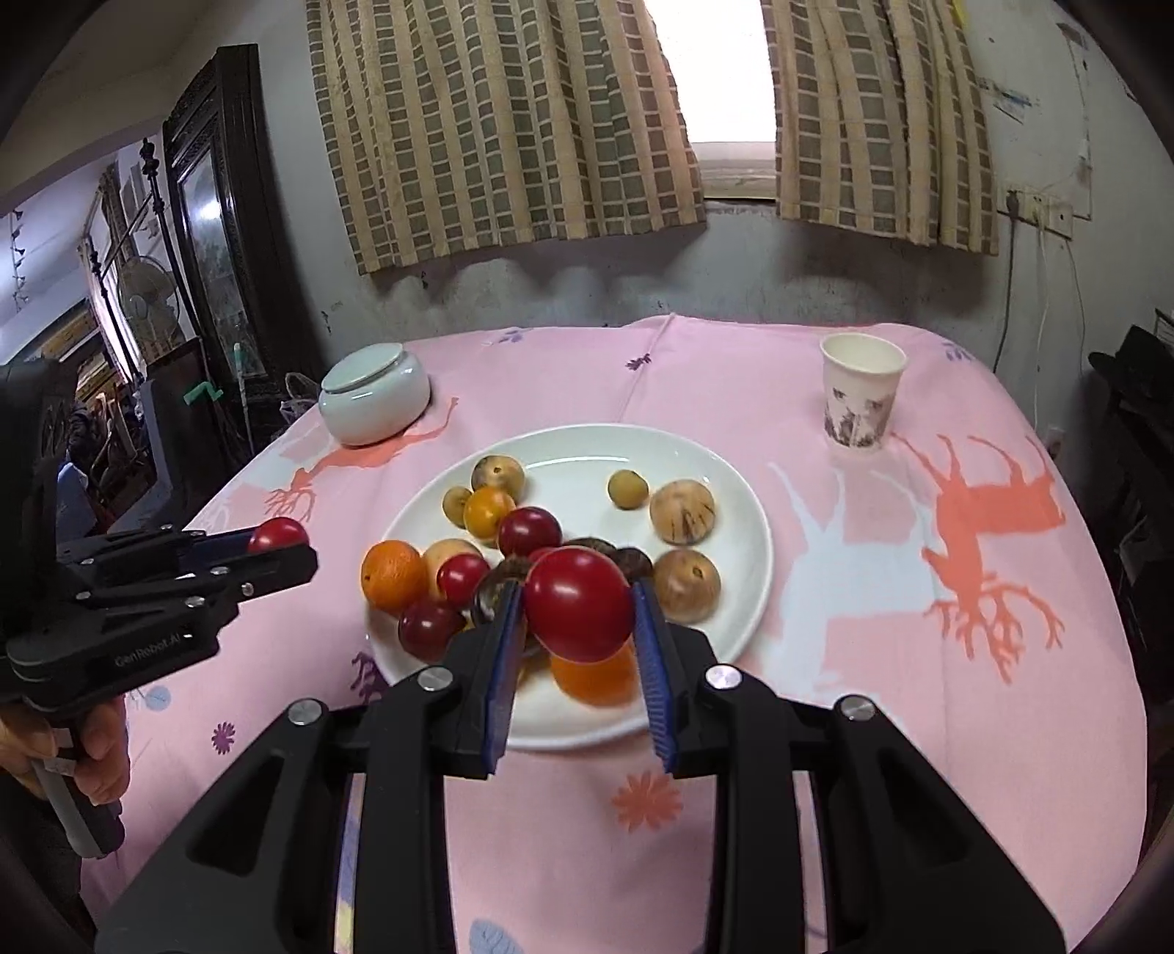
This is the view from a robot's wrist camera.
Side to side, the width of the bright red tomato near (x=577, y=594) is about 2.8cm.
Along the camera's viewing axis, the bright red tomato near (x=577, y=594) is 11.0cm out.
From where the picture was taken, the plate is about 35.9cm away.
